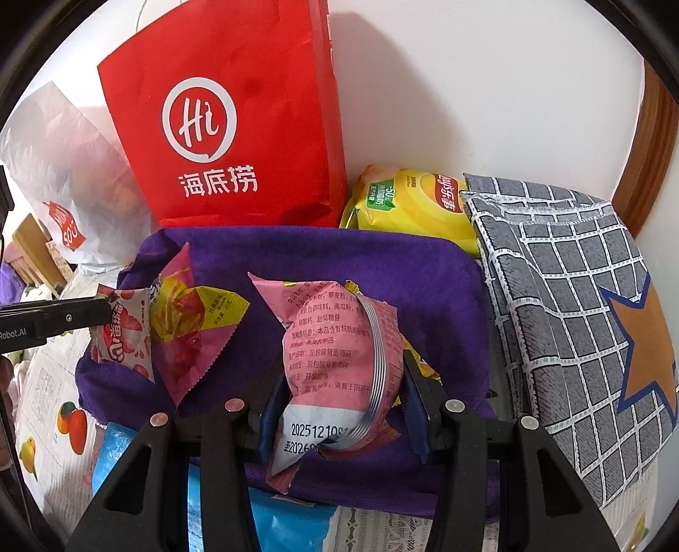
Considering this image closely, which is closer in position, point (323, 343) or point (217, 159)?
point (323, 343)

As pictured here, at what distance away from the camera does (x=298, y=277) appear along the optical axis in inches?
9.31

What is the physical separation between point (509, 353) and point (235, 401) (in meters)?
0.19

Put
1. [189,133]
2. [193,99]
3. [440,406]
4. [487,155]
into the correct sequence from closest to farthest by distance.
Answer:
[440,406]
[193,99]
[189,133]
[487,155]

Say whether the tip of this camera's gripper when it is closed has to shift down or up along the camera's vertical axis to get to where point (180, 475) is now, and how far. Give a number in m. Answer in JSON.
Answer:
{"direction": "down", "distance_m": 0.020}

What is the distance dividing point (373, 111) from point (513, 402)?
311mm

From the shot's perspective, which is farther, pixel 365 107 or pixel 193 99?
pixel 365 107

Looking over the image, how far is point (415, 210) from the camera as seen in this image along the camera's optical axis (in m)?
0.24

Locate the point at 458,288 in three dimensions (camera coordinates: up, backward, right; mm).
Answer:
(0, -187, 87)

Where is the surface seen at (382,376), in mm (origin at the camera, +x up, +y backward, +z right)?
(-29, -83, 13)

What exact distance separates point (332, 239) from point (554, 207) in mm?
251

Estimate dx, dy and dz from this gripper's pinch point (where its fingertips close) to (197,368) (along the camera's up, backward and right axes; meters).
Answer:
(-0.023, -0.038, -0.111)

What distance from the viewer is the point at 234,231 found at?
246mm

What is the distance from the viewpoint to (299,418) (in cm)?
7.1

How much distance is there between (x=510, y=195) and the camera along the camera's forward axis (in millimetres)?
226

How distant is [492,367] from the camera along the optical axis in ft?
0.57

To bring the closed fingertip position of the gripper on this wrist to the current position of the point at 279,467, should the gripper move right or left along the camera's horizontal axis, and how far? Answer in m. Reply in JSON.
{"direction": "left", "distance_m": 0.022}

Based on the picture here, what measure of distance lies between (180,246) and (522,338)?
1.119ft

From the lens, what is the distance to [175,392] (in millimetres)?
157

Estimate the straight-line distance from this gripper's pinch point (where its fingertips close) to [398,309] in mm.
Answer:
88

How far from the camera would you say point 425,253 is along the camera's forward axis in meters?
0.22

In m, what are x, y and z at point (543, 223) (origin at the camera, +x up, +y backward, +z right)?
(0.068, -0.210, 0.210)

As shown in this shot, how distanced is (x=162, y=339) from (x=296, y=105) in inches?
7.55

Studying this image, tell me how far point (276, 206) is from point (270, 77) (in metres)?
0.12

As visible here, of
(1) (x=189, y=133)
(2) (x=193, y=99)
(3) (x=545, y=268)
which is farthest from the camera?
(3) (x=545, y=268)

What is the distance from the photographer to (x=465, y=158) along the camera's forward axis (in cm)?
27.1

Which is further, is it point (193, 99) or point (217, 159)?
point (217, 159)
